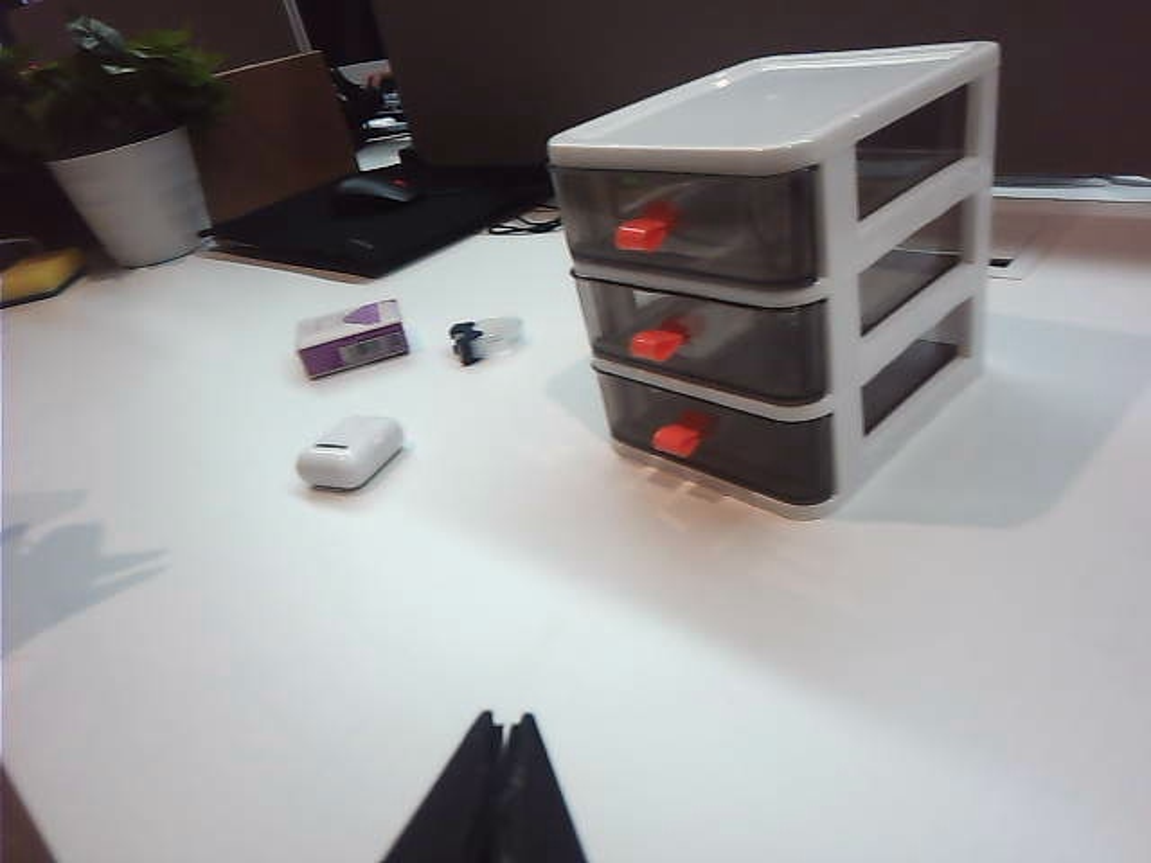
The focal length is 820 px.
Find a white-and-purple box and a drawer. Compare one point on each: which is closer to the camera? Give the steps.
White-and-purple box: at (365, 333), depth ≈ 57.5 cm
Drawer: at (741, 349), depth ≈ 32.8 cm
Compare the depths: 32.8 < 57.5
Closer to the camera: drawer
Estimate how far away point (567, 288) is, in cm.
65.1
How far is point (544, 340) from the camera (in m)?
0.570
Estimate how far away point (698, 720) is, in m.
0.272
